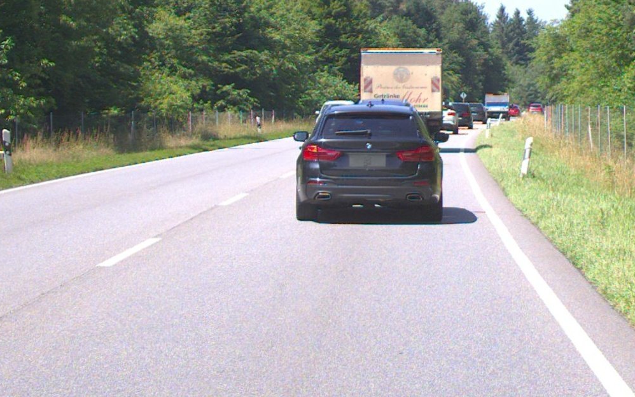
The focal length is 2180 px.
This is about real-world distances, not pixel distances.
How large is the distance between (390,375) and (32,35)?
51.4 meters

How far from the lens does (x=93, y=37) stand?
66335 mm

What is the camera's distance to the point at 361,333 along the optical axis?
14301 mm

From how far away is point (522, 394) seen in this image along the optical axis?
11.4m

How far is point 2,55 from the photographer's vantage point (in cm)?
5610

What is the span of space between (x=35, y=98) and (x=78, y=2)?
6.34 metres

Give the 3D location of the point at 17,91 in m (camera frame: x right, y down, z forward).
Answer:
(-7.66, -2.72, 55.97)

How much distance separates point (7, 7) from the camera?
62.8m

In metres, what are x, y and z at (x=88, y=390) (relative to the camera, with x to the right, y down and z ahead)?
(-1.20, 1.00, 11.51)

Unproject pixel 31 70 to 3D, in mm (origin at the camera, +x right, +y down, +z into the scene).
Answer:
(-7390, -3291, 56610)

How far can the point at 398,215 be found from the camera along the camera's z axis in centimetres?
2892

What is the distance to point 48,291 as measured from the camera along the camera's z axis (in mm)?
17290

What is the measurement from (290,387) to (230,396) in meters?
0.48

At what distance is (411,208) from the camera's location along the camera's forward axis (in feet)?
88.1

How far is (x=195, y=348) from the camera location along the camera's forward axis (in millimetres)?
13353

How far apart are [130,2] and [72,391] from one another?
5746cm
